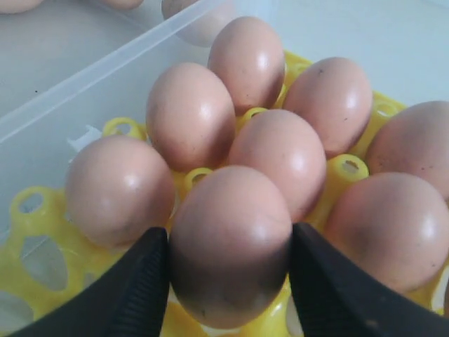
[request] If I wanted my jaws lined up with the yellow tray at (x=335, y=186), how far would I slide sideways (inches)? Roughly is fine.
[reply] right by 2 inches
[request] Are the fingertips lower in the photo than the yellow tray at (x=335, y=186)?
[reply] yes
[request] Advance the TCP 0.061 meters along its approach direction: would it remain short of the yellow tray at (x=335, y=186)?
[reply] no
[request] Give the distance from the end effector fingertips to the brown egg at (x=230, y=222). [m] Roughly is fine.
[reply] 0.03 meters
